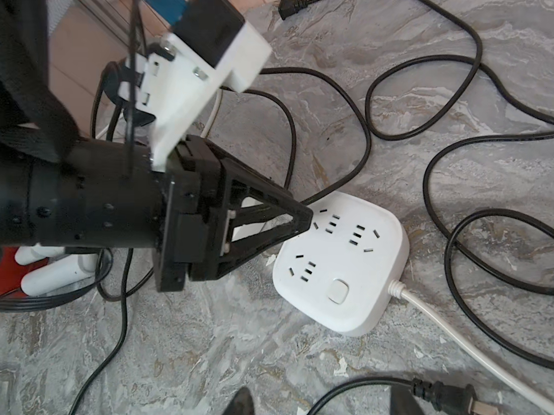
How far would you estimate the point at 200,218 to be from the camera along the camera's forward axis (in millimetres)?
183

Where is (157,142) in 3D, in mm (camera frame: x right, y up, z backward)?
(-61, 31, -188)

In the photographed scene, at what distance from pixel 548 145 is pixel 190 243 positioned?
0.269 m

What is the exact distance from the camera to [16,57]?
0.148m

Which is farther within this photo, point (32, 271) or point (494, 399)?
point (32, 271)

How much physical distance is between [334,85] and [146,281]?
0.977 ft

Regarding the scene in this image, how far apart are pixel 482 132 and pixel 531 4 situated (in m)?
0.137

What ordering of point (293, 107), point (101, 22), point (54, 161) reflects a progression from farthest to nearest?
point (101, 22) → point (293, 107) → point (54, 161)

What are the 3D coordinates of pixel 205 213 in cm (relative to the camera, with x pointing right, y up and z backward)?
(-3.7, -0.3, -19.1)

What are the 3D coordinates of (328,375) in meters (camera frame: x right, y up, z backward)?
(0.042, -0.126, -0.264)

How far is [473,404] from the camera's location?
0.614 ft

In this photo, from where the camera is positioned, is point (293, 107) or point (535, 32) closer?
point (535, 32)

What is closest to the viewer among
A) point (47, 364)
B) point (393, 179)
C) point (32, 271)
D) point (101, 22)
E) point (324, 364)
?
point (324, 364)

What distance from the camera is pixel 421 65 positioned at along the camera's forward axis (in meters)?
0.337

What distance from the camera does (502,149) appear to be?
0.256 m

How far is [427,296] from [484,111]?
16.3cm

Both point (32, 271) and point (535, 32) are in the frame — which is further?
point (32, 271)

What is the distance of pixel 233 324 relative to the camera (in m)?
0.335

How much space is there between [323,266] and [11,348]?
50.1 cm

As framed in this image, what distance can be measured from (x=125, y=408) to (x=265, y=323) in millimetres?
177

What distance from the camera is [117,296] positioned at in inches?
17.25

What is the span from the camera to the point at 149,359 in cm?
37.7

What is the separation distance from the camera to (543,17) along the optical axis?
281mm
